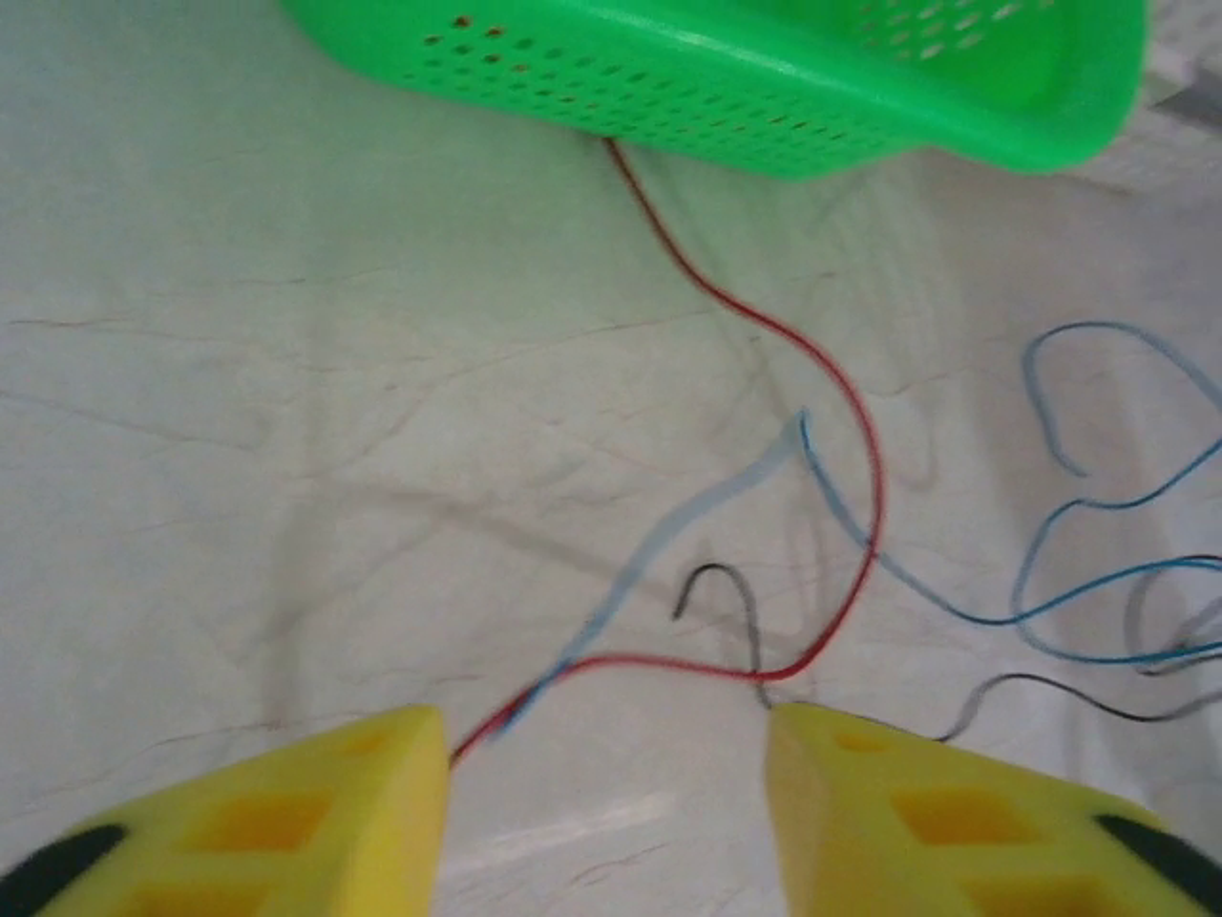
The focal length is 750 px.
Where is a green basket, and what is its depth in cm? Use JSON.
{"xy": [778, 86], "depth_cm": 15.2}
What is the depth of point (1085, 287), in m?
0.36
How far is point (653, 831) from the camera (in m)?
0.23
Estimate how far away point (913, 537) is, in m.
0.29
